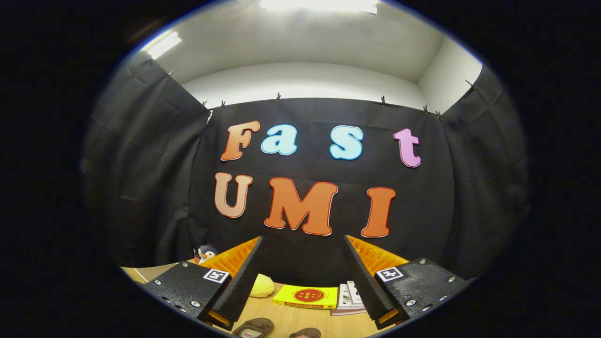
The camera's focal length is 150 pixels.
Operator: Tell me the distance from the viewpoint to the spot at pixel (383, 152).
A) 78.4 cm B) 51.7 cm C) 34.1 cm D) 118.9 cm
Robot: A
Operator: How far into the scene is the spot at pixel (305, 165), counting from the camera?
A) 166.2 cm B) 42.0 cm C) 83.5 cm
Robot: C
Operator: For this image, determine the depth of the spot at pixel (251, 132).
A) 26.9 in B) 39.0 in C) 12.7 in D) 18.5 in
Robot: B
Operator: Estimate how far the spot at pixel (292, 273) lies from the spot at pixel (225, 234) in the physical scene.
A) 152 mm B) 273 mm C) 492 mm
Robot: C
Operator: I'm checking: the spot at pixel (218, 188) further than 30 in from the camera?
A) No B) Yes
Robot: B
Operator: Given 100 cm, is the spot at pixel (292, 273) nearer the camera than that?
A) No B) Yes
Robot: B
